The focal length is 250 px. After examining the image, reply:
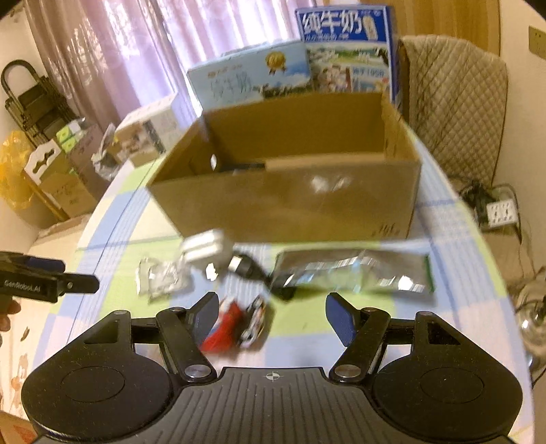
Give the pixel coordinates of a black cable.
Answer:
(262, 273)

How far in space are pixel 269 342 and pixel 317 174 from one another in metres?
0.189

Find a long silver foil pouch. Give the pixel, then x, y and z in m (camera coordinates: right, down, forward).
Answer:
(355, 273), at (0.085, 0.038, 0.254)

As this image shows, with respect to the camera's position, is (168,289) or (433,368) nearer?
(433,368)

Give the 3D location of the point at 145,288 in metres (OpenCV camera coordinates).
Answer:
(-0.190, 0.078, 0.345)

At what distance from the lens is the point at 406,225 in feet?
0.938

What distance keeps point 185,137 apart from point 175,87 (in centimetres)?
128.5

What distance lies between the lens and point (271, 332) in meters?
0.278

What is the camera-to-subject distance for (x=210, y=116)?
0.432 meters

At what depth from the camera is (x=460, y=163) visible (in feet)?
2.199

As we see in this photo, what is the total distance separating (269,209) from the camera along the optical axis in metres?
0.304

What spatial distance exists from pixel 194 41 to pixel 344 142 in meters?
1.300

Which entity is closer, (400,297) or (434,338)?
(434,338)

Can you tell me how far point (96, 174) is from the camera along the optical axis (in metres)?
1.076

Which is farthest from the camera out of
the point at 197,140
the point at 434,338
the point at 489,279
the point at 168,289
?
the point at 197,140

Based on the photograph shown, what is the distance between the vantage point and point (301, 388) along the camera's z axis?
0.169 feet

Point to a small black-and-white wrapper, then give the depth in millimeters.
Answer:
[254, 324], 262 millimeters

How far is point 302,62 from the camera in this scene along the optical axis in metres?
0.483

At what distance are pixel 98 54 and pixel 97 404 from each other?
192.4cm

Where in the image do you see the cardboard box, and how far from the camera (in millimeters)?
(290, 202), 288 millimeters

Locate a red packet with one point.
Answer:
[224,329]

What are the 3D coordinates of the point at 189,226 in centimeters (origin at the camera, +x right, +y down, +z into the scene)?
(-12.1, -1.5, 36.0)

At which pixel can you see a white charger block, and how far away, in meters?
[204, 247], 0.313 meters
